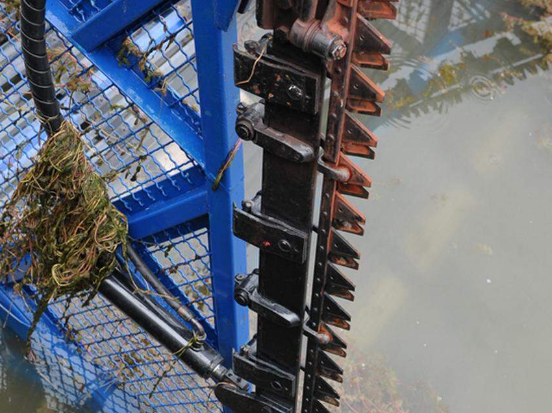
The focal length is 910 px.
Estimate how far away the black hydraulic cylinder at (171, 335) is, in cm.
237.3
